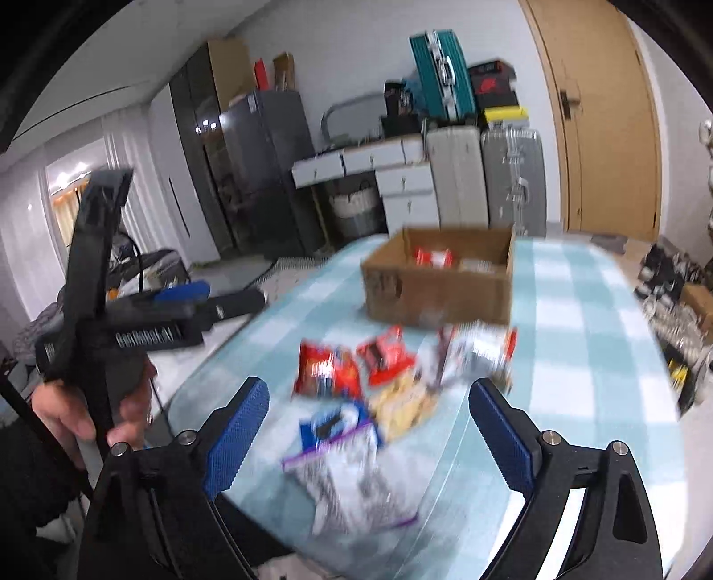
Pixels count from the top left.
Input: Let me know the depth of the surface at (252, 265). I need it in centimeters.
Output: 263.0
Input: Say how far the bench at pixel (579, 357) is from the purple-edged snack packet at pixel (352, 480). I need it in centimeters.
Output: 32.1
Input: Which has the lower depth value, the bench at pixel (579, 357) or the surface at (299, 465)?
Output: surface at (299, 465)
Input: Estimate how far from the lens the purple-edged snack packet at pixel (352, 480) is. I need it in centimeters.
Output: 22.0
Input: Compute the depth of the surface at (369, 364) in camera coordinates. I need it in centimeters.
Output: 35.6
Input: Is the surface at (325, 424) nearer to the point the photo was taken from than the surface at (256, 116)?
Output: Yes.
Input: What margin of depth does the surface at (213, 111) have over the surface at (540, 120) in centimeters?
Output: 48.5
